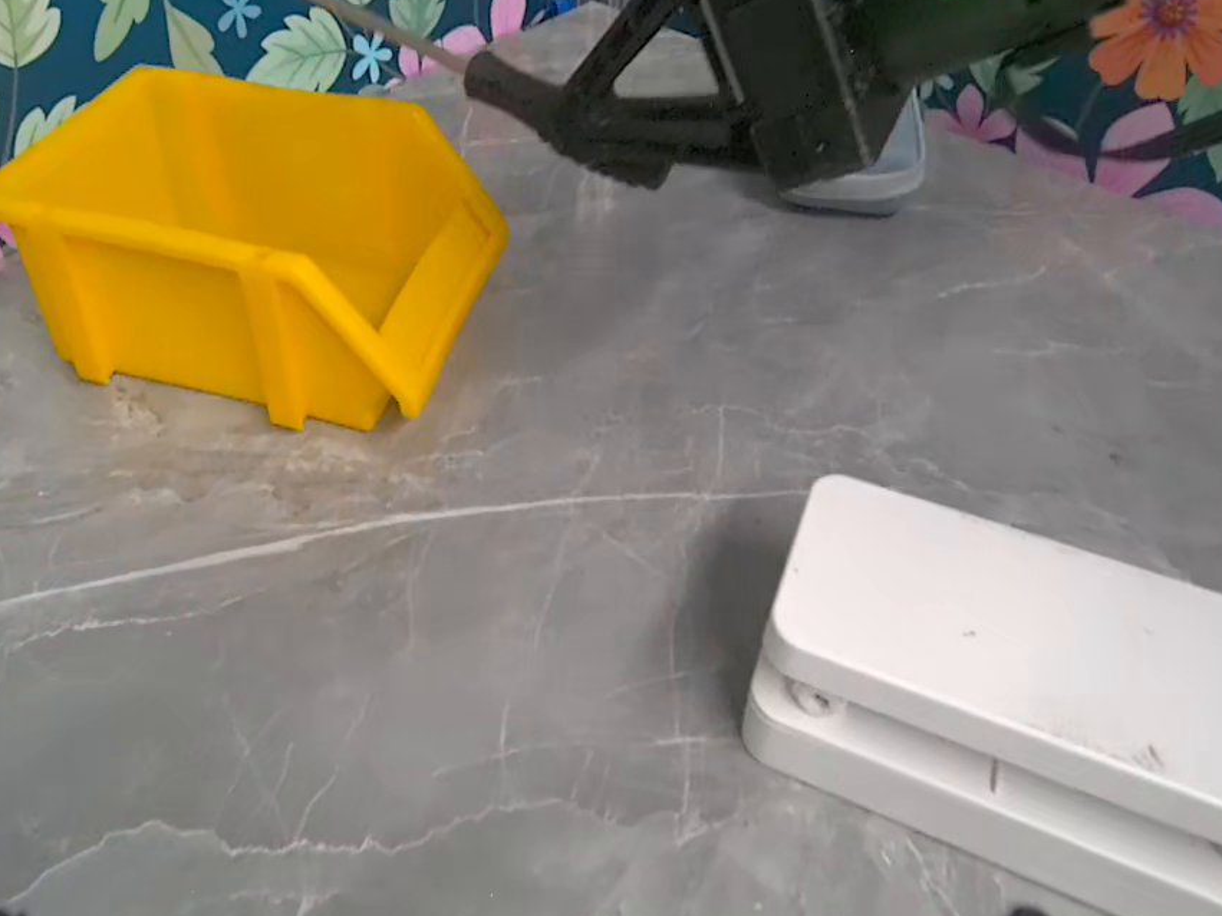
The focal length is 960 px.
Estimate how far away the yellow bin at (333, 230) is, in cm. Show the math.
Physical size ≈ 13.4 cm
Opposite edges: (212, 393), (255, 85)
Apparent size = √((255 − 212)² + (393 − 85)²) = 311 px
Depth = focal length × physical size ÷ apparent size = 960 × 13.4 ÷ 311 = 41.4 cm
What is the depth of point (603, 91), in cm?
29.9
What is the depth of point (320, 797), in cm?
28.2
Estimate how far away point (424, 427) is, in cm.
39.2
